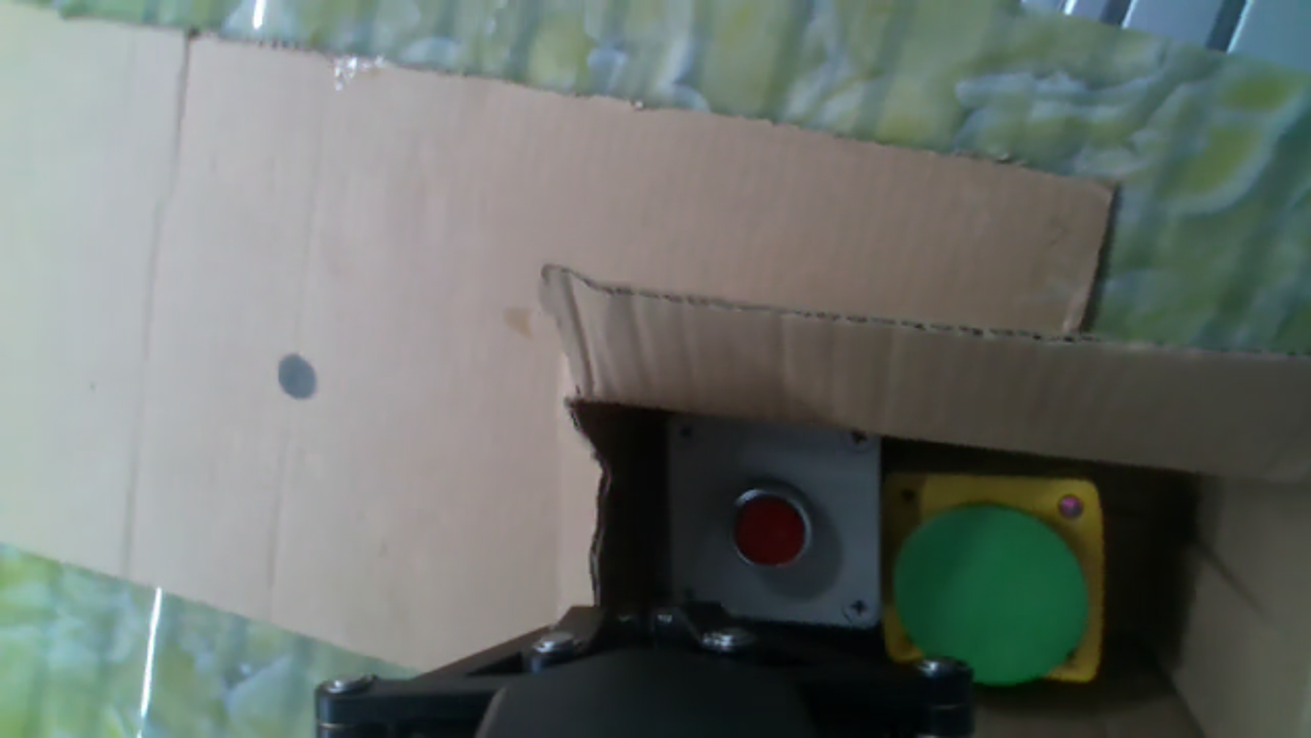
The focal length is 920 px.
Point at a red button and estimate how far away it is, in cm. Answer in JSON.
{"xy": [771, 521], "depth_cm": 29.4}
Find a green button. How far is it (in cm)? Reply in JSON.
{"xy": [990, 591], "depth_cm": 29.1}
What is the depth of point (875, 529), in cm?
29.9
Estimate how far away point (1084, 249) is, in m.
0.355
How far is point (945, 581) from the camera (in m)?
0.295
